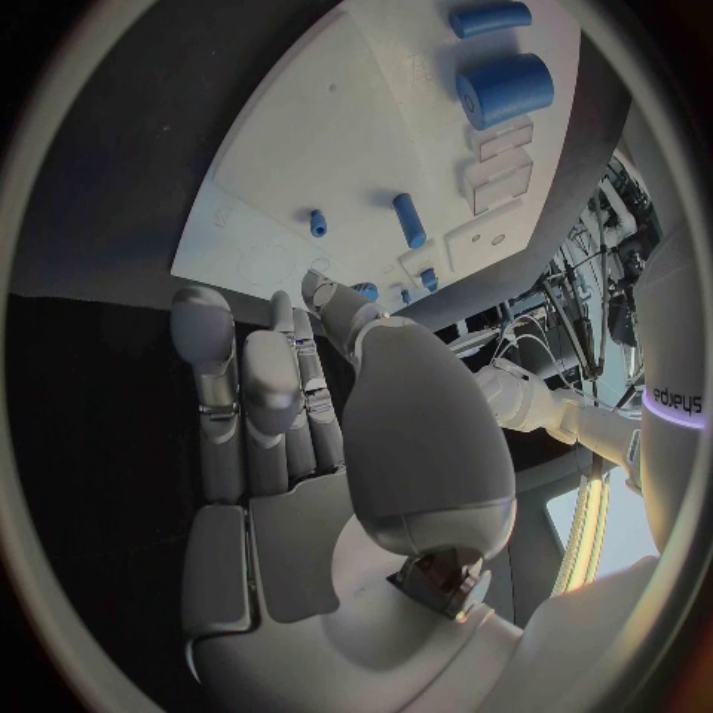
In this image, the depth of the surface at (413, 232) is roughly 0.144 meters.
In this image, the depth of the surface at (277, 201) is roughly 0.137 meters.
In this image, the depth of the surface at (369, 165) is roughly 0.129 meters.
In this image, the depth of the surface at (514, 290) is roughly 0.511 meters.
